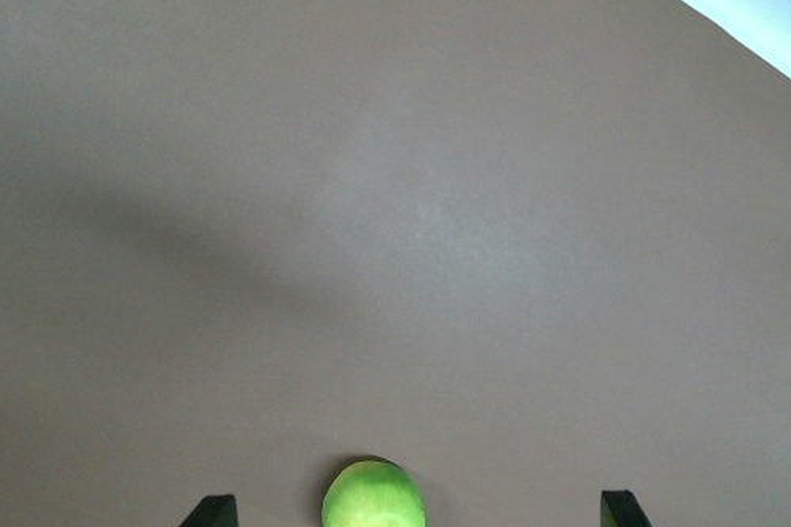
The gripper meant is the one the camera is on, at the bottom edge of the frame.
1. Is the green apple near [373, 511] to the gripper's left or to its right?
Left.
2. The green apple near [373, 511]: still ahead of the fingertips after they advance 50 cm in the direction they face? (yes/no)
No.
